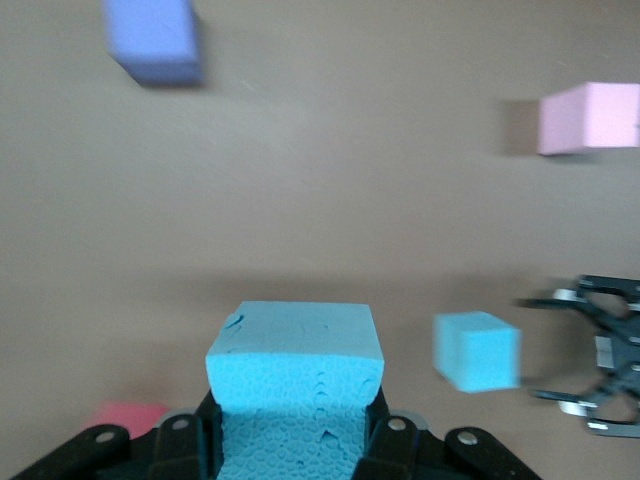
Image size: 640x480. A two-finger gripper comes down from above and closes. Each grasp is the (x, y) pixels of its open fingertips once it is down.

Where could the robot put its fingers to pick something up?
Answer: [[459, 391], [497, 313]]

